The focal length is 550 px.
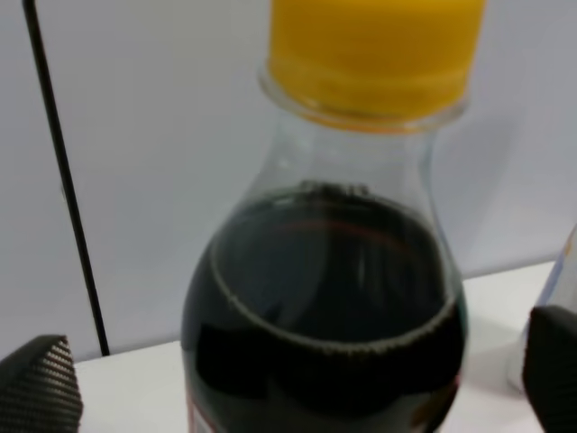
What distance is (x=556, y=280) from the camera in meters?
0.303

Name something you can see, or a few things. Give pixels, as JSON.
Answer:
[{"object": "bottle", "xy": [325, 299]}]
